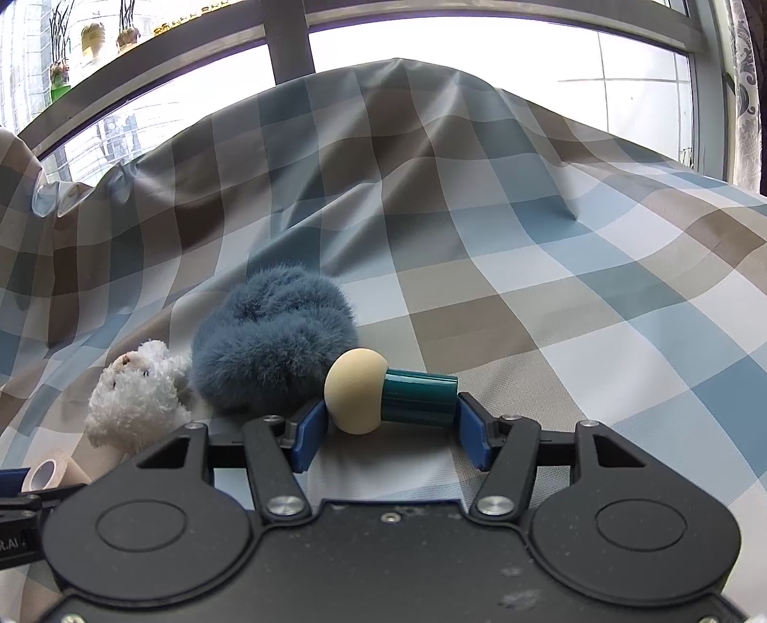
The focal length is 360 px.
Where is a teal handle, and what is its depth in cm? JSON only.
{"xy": [413, 397], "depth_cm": 13.6}
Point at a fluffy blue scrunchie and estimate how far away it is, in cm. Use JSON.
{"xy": [264, 353], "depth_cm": 15.0}
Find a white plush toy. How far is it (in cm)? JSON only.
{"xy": [134, 407], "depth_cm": 14.3}
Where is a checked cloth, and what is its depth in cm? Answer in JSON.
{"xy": [504, 245], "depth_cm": 28.9}
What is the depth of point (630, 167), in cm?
34.5
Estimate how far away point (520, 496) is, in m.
0.063
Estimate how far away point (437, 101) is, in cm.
36.5
